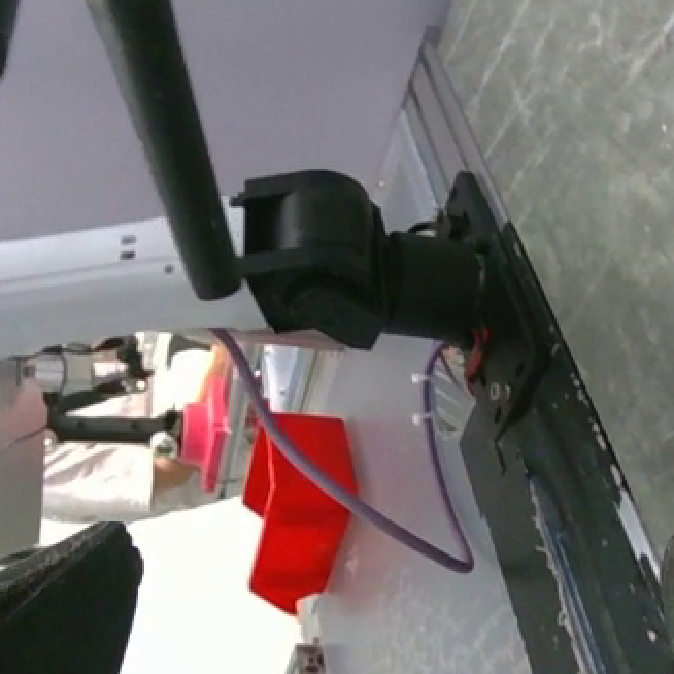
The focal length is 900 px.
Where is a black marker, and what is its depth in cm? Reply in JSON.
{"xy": [163, 137], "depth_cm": 18.9}
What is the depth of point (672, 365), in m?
0.375
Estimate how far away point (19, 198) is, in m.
0.769
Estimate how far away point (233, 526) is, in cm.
159.0
